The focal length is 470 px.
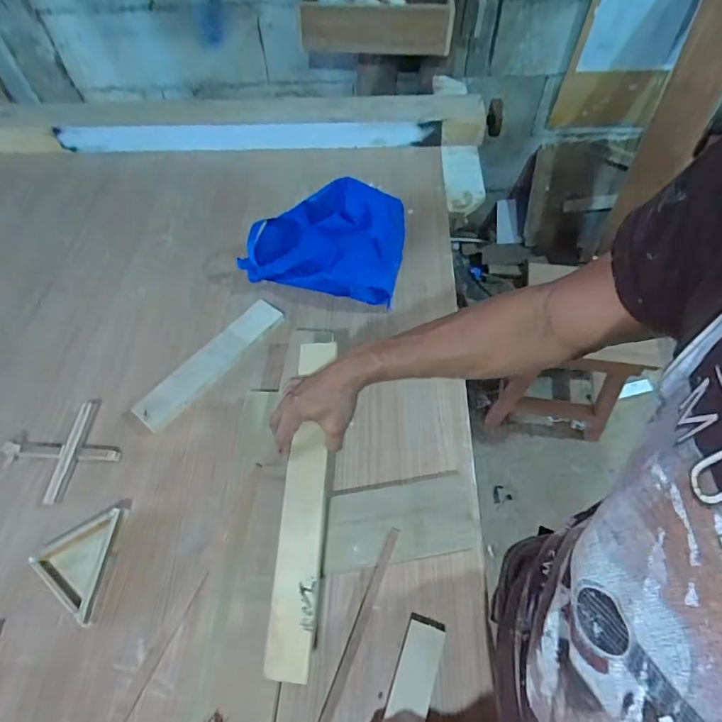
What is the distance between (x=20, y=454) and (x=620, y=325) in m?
0.807

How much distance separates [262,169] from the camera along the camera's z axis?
1187 millimetres

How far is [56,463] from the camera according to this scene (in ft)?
2.283

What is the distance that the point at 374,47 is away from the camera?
1140 mm

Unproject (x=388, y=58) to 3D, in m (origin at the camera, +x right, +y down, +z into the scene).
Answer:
(0.069, -0.768, 1.189)

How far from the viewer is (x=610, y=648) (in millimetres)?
274

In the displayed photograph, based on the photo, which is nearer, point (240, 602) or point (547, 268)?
point (240, 602)

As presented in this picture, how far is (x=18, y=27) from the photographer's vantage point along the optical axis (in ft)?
3.939

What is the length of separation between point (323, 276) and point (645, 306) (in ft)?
1.983

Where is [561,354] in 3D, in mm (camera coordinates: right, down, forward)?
(190, -6, 444)

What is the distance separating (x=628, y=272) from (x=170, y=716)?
653 millimetres

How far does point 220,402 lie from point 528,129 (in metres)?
1.449

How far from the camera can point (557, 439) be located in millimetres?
1512

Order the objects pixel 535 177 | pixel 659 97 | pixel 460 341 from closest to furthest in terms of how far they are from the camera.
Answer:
pixel 460 341 → pixel 659 97 → pixel 535 177

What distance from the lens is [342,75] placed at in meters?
1.377

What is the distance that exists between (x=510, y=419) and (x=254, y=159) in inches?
42.26

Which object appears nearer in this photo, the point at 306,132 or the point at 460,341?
the point at 460,341

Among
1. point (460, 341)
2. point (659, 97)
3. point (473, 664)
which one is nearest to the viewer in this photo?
point (460, 341)

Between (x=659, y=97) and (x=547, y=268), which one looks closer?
(x=547, y=268)

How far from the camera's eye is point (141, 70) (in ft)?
4.337

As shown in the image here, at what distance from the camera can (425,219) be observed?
3.364ft

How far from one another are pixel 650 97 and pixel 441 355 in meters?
1.531

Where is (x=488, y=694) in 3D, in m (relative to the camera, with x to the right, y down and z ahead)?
(0.145, 0.381, 0.535)
